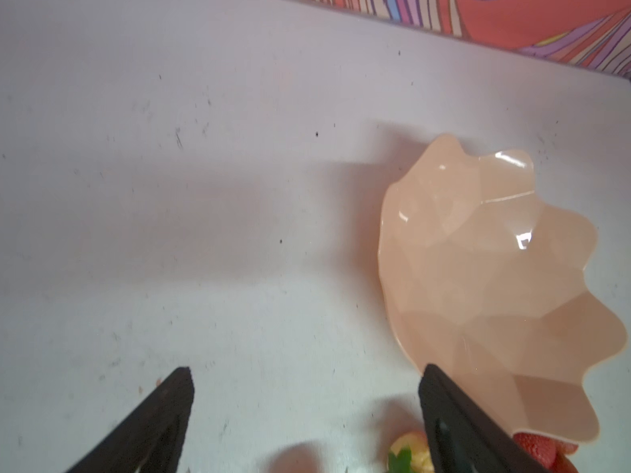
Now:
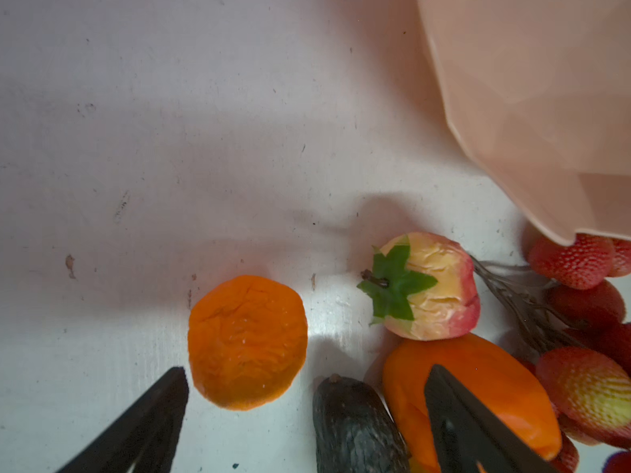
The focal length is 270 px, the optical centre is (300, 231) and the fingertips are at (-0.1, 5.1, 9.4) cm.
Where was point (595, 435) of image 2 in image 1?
out of view
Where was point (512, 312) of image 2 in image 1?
out of view
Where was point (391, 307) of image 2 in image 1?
out of view
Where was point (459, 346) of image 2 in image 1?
out of view
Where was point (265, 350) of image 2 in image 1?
out of view
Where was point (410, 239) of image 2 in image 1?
[410, 444]
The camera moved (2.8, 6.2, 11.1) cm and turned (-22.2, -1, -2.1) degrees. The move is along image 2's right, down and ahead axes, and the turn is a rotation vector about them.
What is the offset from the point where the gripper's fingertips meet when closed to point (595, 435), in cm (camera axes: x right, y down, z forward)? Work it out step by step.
Match in image 1: out of view, so can't triangulate
Depth ~ 14.2 cm
Right of the camera ~ 15.6 cm
Down from the camera ~ 10.1 cm
Offset = (right, down, depth) - fingertips = (15.6, 10.1, 14.2) - (-0.1, 5.1, 9.4) = (15.7, 5.0, 4.8) cm
Would the fingertips close on that exact spot? no
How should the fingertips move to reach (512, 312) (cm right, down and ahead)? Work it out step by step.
Match in image 1: out of view, so can't triangulate
Depth ~ 18.2 cm
Right of the camera ~ 14.3 cm
Down from the camera ~ 5.1 cm
Offset = (right, down, depth) - fingertips = (14.3, 5.1, 18.2) - (-0.1, 5.1, 9.4) = (14.4, 0.0, 8.8) cm
Would the fingertips close on that exact spot? no
